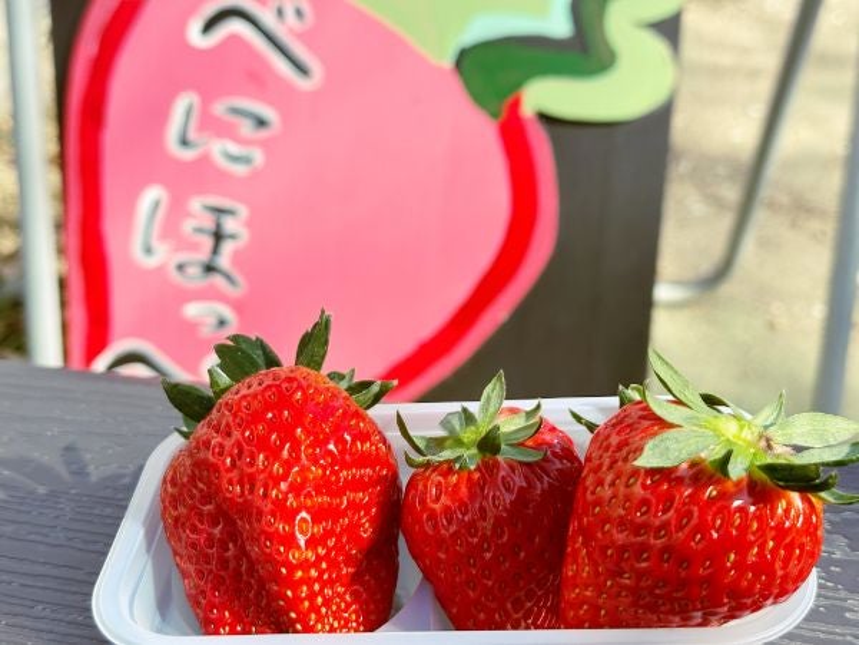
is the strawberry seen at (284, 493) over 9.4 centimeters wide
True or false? false
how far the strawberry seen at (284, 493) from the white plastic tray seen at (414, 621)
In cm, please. 4.8 centimeters
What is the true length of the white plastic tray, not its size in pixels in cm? 15.0 centimeters
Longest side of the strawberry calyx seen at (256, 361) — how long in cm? 5.0 centimeters
